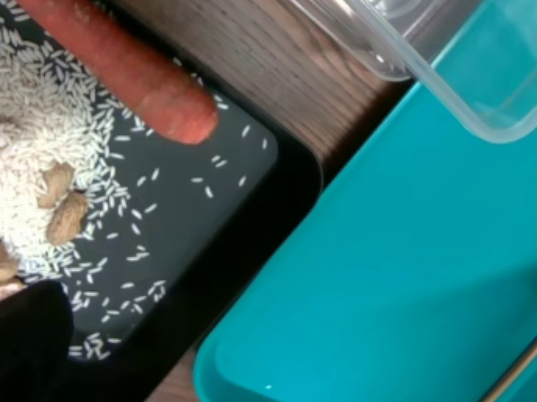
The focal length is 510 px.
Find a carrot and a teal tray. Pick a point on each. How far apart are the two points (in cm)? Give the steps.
Carrot: at (136, 72), depth ≈ 21.1 cm
Teal tray: at (391, 312), depth ≈ 34.1 cm
Difference across the image ≈ 19.3 cm
Depth difference = 34.1 - 21.1 = 13.0 cm
Total distance = sqrt(difference across the image^2 + depth difference^2) = sqrt(19.3^2 + 13.0^2) = 23.3 cm
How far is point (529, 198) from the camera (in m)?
0.348
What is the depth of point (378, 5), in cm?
25.8
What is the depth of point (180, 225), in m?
0.266
